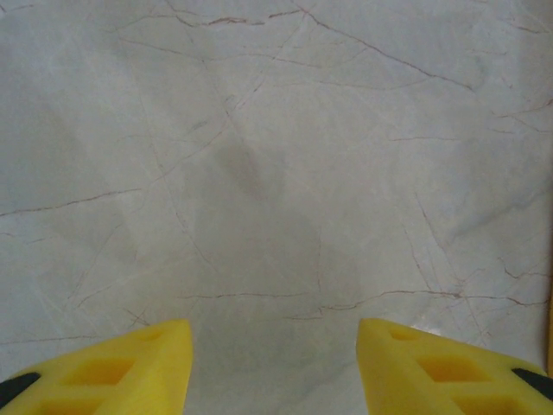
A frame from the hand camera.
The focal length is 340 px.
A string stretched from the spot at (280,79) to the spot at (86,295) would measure 8.5 centimeters.
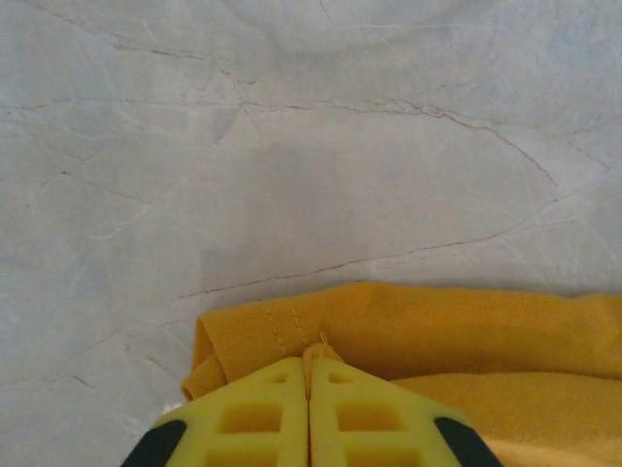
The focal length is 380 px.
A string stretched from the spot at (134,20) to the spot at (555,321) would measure 14.8 centimeters.
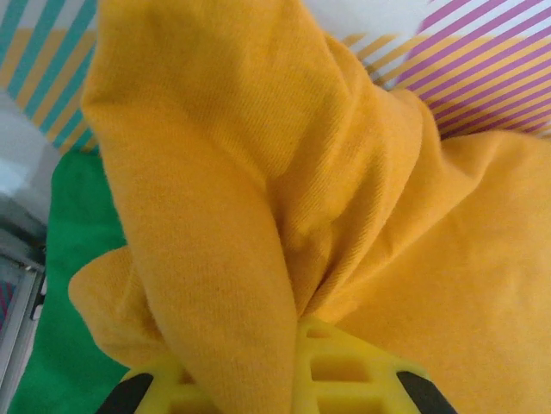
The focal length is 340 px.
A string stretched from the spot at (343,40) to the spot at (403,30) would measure 2.2 centimeters.
